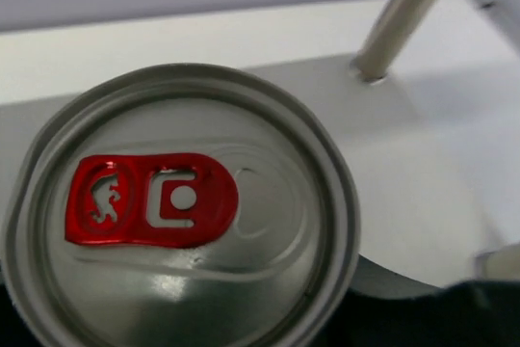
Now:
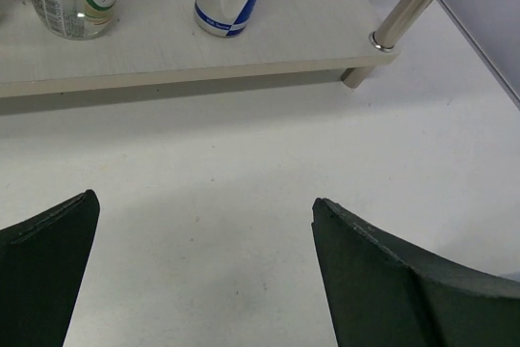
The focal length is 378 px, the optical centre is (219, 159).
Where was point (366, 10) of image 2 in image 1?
[458, 198]
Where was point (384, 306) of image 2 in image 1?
on the gripper
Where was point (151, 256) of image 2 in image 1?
out of view
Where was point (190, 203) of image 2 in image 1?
out of view
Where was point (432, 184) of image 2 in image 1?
out of view
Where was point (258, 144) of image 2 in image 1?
out of view
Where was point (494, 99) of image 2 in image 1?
out of view
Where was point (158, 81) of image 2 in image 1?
out of view
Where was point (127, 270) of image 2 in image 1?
out of view
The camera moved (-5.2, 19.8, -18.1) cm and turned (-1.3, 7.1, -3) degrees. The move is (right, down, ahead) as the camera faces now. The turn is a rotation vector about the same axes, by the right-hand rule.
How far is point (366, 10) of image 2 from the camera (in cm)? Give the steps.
Match in image 1: (458, 198)
Lens distortion: small
Corrected for the turn = (458, 198) rotated by (1.3, -7.1, 3) degrees = (395, 198)
Shift in y = 198 - 10 = 188 px
Pixels from centre = 198 - 159 = 39 px
Depth = (focal length × move down - pixels from centre × move ahead) / shift = (378 × 19.8 - 39 × (-18.1)) / 188 = (7484.4 - (-705.9)) / 188 = 8190.3 / 188 = 43.6 cm
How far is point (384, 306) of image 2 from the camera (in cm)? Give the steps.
Match in image 1: it moves with the camera, so can't triangulate
Estimated depth ≈ 8.5 cm
